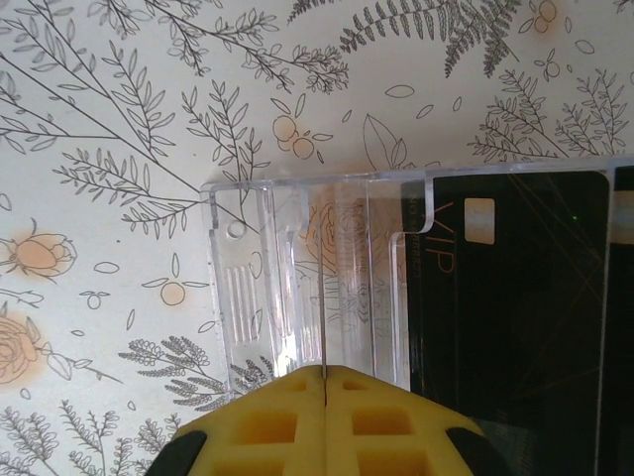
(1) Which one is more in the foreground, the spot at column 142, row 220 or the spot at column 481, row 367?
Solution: spot at column 481, row 367
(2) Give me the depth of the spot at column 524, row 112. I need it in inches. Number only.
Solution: 6.7
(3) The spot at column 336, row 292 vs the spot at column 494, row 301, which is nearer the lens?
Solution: spot at column 494, row 301
